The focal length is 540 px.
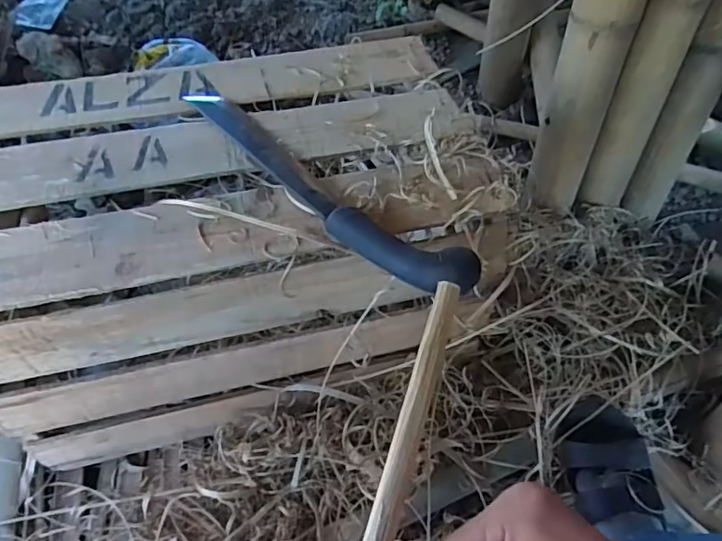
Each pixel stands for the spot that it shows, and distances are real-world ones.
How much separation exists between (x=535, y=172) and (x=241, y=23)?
37.20 inches

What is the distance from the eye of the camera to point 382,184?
55.3 centimetres

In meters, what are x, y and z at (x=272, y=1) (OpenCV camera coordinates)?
(-0.242, -0.738, 1.472)

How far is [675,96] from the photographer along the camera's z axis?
2.620 feet

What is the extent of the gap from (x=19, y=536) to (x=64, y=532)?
0.055 m

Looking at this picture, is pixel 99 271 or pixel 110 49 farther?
pixel 110 49

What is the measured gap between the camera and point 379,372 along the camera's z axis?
2.332 feet

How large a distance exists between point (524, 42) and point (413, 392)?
3.788ft

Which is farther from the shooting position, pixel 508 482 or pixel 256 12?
pixel 256 12

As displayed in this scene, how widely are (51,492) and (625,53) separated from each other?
0.965 m

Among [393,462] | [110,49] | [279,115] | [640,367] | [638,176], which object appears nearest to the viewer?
[393,462]

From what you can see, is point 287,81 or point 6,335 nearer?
point 6,335

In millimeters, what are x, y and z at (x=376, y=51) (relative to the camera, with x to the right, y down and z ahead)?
(20, -290, 714)

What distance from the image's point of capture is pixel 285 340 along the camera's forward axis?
1.984 ft

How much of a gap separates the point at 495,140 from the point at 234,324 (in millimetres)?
793

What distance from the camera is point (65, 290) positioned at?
18.51 inches

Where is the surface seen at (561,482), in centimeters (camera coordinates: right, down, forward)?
(24.2, 25.7, 66.2)

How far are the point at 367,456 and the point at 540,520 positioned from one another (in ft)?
1.566

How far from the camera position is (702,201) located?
1.087 m

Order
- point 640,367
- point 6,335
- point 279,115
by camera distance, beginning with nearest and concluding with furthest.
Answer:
point 6,335 < point 279,115 < point 640,367

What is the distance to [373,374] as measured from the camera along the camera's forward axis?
0.711 metres

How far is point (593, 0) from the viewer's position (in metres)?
0.661

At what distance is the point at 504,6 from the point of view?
3.622 ft
